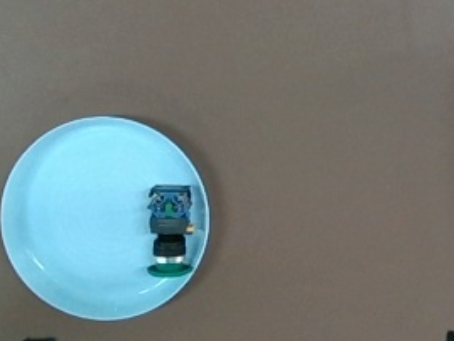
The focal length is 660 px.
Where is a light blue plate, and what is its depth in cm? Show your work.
Position in the image: (76, 193)
Endpoints: (104, 117), (104, 319)
Apparent size = 319 − 117 = 202 px
Physical size ≈ 18.3 cm
Depth = focal length × physical size / apparent size = 660 × 18.3 / 202 = 59.8 cm
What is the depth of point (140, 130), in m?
0.59
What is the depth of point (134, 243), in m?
0.60
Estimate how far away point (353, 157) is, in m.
0.61
